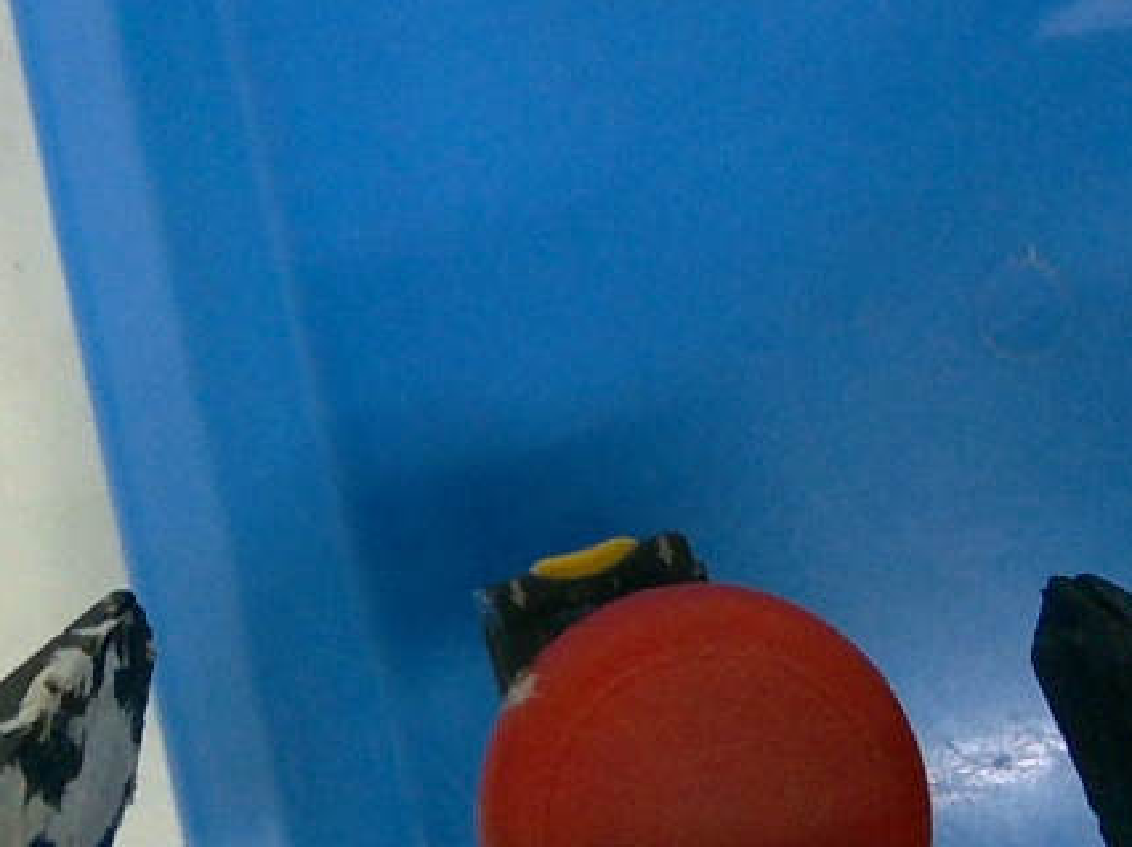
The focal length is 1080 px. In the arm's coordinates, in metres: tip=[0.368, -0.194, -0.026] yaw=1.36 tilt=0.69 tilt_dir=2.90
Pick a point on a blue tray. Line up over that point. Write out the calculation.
Blue tray: at (588, 131)
Where the gripper would land: (602, 626)
Gap right in the image ≈ 0.006 m
Gap up in the image ≈ 0.071 m
Image right, in the arm's axes = (cos(yaw), sin(yaw)) = (cos(1.36), sin(1.36)) = (0.209, 0.978)
Image up, in the arm's axes = (-sin(yaw), cos(yaw)) = (-0.978, 0.209)
Move = gap right * image right + gap up * image up = 0.006 * (0.209, 0.978) + 0.071 * (-0.978, 0.209) = (-0.068, 0.021) m
New position = tip + move = (0.368, -0.194) + (-0.068, 0.021) = (0.300, -0.173) m
Distance to move = sqrt((-0.068)^2 + 0.021^2) = 0.071 m
Lined up before the move (within 0.02 m)? 0.071 >= 0.02, so no
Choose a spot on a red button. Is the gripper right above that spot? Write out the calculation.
Red button: at (708, 795)
Where the gripper would land: (602, 626)
Gap right in the image ≈ 0.007 m
Gap up in the image ≈ -0.012 m
Image right, in the arm's axes = (cos(yaw), sin(yaw)) = (cos(1.36), sin(1.36)) = (0.209, 0.978)
Image up, in the arm's axes = (-sin(yaw), cos(yaw)) = (-0.978, 0.209)
Move = gap right * image right + gap up * image up = 0.007 * (0.209, 0.978) + (-0.012) * (-0.978, 0.209) = (0.013, 0.004) m
New position = tip + move = (0.368, -0.194) + (0.013, 0.004) = (0.381, -0.190) m
Distance to move = sqrt(0.013^2 + 0.004^2) = 0.014 m
Lined up (within 0.02 m)? 0.014 < 0.02, so yes
